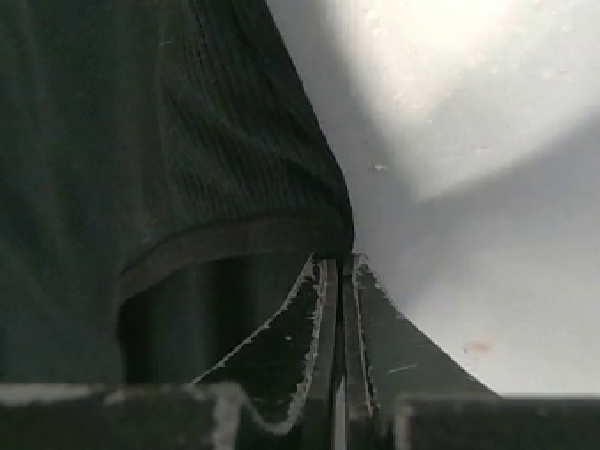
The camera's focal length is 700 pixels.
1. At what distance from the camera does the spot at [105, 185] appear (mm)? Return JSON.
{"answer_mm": 191}
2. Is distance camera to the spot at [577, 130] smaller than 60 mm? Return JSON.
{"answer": false}
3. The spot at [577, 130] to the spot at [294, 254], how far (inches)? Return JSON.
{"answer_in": 2.8}
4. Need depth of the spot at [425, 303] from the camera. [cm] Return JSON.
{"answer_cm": 16.3}
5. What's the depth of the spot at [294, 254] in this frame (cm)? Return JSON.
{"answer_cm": 16.7}
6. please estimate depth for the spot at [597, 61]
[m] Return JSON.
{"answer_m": 0.125}
